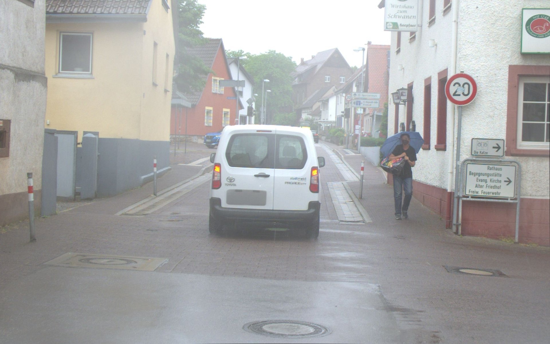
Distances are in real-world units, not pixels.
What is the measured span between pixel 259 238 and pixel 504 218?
27.4 feet

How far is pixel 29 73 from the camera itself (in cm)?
1564

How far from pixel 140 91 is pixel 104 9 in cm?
232

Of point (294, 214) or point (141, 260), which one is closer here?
point (141, 260)

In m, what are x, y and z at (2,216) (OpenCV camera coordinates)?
(-4.04, 0.70, 14.63)

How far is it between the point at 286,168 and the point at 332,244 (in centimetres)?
140

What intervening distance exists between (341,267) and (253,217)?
2649 mm

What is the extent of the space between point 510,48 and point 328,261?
251 inches

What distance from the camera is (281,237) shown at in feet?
52.0

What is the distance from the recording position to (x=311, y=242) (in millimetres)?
15556

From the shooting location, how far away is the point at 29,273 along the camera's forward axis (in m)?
10.8

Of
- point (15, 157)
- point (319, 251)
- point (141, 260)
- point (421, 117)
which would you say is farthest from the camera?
point (421, 117)

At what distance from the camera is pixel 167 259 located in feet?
42.1

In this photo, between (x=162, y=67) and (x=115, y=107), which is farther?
(x=162, y=67)

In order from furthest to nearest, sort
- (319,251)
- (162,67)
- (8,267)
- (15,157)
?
1. (162,67)
2. (15,157)
3. (319,251)
4. (8,267)

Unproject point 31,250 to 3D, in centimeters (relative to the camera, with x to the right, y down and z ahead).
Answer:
(-313, 105, 1271)

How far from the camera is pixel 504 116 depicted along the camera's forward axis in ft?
24.8

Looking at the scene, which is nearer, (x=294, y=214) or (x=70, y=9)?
(x=294, y=214)

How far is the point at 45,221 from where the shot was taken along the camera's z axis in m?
16.5

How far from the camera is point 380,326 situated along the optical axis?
355 inches

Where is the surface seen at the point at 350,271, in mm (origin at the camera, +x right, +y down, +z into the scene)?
(975, 1293, 12400)

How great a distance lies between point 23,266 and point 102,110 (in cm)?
1494

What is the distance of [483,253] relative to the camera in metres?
7.37
